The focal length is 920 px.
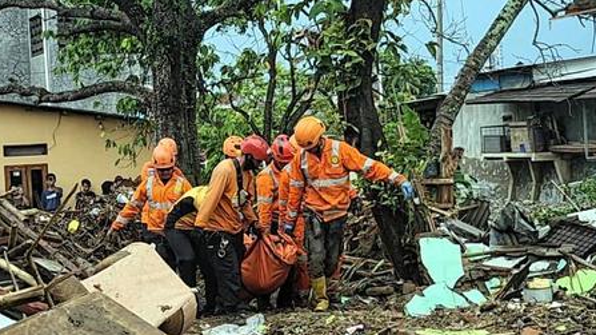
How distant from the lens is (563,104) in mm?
19798

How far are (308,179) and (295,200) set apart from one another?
0.68ft

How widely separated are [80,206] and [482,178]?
11485 mm

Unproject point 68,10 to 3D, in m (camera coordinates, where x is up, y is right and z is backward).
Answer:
(1.99, -2.90, -11.86)

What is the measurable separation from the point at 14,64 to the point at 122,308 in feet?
69.0

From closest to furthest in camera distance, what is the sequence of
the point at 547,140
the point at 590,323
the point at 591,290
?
the point at 590,323 → the point at 591,290 → the point at 547,140

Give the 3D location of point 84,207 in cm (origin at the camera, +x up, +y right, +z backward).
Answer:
(-59, -314, -1375)

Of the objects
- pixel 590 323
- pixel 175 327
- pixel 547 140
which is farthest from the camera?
pixel 547 140

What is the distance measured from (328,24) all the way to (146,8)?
439 centimetres

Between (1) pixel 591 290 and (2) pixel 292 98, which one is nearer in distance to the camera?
(1) pixel 591 290

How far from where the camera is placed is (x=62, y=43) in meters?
13.9

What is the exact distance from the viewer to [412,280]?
8.51 metres

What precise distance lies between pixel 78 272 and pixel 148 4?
7.59 metres

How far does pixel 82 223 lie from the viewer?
12583 millimetres

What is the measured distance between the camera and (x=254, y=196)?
8000mm

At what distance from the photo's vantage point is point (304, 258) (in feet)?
25.4

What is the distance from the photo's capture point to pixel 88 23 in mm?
12468

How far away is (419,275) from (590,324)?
2.46m

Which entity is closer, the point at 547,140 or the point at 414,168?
the point at 414,168

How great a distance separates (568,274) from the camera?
7.91 metres

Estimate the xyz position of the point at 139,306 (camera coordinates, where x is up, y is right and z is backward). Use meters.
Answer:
(-0.59, -0.68, -3.97)

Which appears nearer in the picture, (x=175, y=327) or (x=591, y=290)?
(x=175, y=327)

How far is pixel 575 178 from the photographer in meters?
20.0
